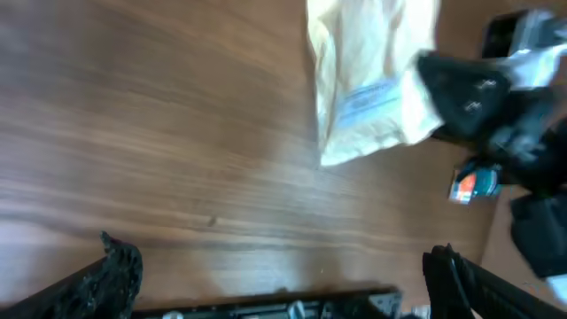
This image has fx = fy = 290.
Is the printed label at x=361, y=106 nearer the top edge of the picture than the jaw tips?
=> Yes
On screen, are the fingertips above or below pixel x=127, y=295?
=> Above
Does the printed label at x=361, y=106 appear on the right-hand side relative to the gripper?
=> Yes
